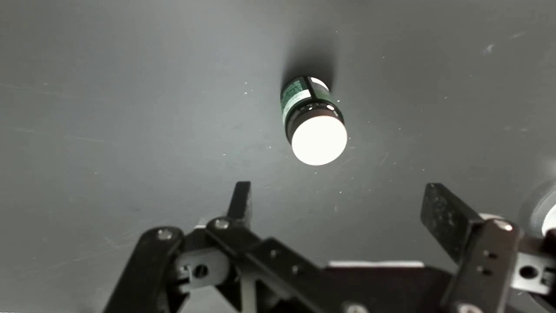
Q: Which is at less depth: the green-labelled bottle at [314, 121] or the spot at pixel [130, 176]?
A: the green-labelled bottle at [314, 121]
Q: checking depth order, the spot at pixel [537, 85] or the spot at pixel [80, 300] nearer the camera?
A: the spot at pixel [537, 85]
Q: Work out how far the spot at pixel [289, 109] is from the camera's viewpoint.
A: 34.7 cm
